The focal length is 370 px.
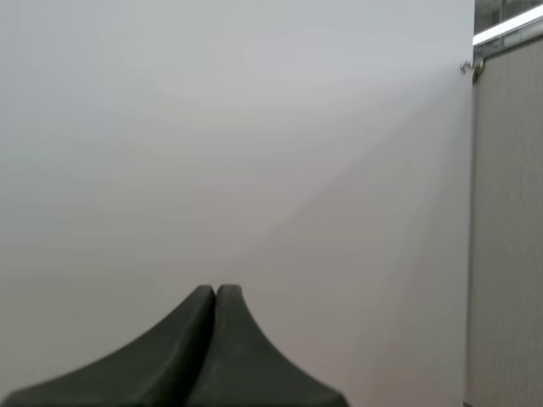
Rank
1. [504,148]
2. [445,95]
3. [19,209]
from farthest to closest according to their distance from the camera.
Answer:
[445,95] > [504,148] > [19,209]

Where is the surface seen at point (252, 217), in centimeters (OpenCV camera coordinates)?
(-3.1, 2.3, 60.5)

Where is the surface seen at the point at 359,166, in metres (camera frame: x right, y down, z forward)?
(0.145, -0.061, 0.623)

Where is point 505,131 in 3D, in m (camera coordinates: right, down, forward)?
(0.355, -0.109, 0.571)

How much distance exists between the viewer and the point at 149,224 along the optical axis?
0.57 meters

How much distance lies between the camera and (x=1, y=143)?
522mm

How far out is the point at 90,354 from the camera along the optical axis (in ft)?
1.86

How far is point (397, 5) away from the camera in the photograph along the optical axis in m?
0.59

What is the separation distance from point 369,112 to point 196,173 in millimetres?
299

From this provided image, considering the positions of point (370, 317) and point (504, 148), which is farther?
point (370, 317)

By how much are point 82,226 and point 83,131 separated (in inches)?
5.64

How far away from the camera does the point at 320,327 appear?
2.060 feet

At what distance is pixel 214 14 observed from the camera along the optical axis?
0.56m

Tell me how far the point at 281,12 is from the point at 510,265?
52.1cm

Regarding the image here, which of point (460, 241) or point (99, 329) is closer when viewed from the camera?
point (99, 329)

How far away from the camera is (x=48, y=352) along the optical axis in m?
0.56

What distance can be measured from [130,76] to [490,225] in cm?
60.8

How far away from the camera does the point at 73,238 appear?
0.56 meters

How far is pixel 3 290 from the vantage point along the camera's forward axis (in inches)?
21.36

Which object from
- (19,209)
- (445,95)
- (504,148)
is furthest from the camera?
(445,95)

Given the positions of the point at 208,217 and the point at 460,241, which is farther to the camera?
the point at 460,241

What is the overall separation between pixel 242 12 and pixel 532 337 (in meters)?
0.64

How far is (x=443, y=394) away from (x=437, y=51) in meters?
0.59
